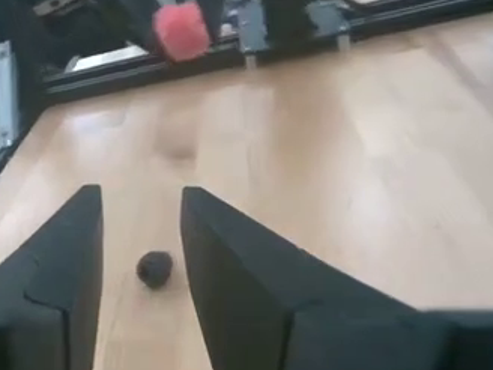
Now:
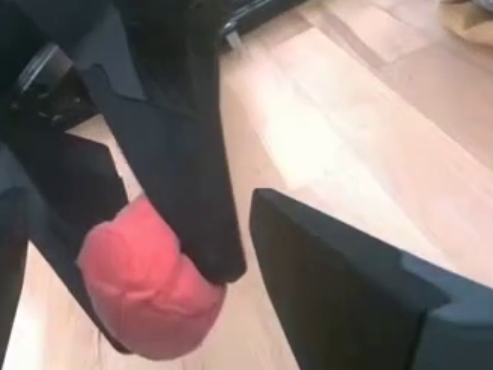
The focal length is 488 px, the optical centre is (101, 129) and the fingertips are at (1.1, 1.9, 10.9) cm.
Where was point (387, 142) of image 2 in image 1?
[465, 140]
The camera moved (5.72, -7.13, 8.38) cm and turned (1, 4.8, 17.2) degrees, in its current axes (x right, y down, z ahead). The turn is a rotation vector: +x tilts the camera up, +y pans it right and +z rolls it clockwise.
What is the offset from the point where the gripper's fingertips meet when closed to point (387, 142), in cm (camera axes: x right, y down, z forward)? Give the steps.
Same point in image 1: (465, 140)
Lens distortion: small
With the camera's turn undone = (465, 140) rotated by (-1, -4.8, -17.2) degrees = (394, 51)
Shift in y = 51 − 142 = -91 px
Pixels from centre = 51 − 129 = -78 px
Depth = (focal length × move down − pixels from centre × move ahead) / shift = (488 × (-7.13) − (-78) × 8.38) / (-91) = (-3479.44 − (-653.64)) / (-91) = -2825.8 / (-91) = 31.1 cm
Right of the camera ≈ 18.4 cm
Down from the camera ≈ 0.8 cm
From the fingertips = (right, down, depth) − fingertips = (18.4, 0.8, 31.1) − (1.1, 1.9, 10.9) = (17.3, -1.1, 20.2) cm
Between the fingers? no
